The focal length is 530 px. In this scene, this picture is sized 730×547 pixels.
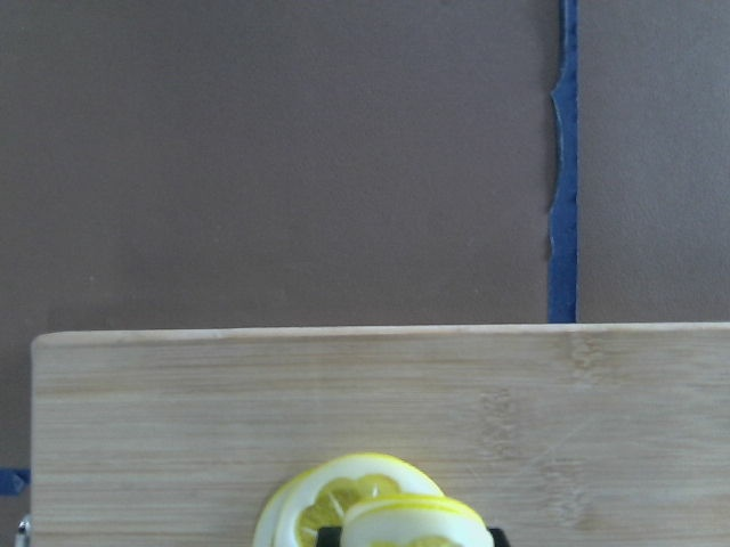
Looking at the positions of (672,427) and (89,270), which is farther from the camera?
(89,270)

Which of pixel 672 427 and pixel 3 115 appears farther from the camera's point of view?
pixel 3 115

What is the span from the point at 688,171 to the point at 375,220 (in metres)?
0.113

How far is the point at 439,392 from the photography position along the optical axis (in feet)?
0.563

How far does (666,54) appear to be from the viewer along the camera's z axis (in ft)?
0.623

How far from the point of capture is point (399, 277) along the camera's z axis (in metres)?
0.191

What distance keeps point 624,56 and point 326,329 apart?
145 mm

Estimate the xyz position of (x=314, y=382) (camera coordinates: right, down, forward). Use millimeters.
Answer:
(-17, 36, 173)

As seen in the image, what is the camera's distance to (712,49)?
189mm

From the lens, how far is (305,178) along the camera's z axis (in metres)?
0.194

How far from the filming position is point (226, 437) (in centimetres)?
17.4

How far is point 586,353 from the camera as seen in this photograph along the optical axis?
0.170 meters

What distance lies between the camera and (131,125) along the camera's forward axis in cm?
19.7

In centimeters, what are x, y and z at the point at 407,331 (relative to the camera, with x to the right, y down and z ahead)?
(1.4, 2.0, 17.4)

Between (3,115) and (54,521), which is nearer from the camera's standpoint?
(54,521)

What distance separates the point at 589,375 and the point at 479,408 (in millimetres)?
37

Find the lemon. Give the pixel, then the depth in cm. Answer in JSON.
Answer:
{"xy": [415, 521], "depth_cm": 12.8}

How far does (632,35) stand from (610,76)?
17 mm
